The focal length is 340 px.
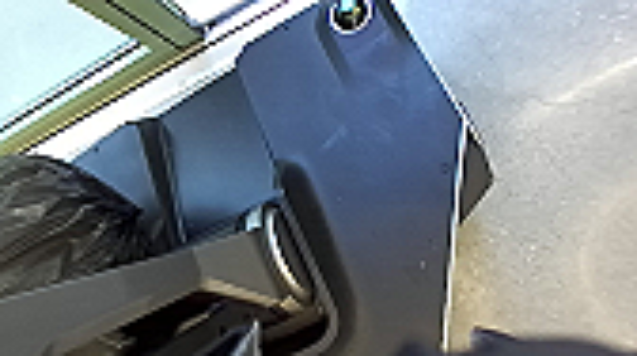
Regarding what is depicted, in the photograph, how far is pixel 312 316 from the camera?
36.2 cm

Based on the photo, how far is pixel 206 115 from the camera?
0.51 m

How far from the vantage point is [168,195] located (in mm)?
487

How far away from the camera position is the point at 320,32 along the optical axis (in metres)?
0.45

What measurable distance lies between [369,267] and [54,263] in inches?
11.88

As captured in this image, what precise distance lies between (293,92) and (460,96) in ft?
1.21

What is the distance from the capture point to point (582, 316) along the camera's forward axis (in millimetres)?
584

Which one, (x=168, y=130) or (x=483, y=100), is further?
(x=483, y=100)

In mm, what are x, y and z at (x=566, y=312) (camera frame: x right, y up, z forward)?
(431, -233, 590)

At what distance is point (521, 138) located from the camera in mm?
627

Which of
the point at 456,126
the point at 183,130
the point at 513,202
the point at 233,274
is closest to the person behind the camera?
the point at 233,274

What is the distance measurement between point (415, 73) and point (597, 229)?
45.9 cm

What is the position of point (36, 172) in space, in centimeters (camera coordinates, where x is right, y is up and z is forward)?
(-26.5, 0.6, 32.1)

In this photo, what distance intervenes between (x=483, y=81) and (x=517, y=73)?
0.195 ft

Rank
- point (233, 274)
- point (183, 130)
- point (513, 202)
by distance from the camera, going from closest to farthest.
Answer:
point (233, 274) < point (183, 130) < point (513, 202)

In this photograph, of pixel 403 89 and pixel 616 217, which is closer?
pixel 403 89

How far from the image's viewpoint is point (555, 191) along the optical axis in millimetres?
608

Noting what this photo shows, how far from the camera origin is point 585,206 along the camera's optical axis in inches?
23.39

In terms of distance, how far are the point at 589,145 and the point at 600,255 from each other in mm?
191

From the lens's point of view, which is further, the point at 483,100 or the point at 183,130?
the point at 483,100

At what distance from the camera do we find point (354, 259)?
390 millimetres

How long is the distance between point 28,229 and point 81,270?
2.19 inches

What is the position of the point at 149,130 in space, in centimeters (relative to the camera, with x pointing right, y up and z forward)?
(-27.1, 7.7, 55.2)
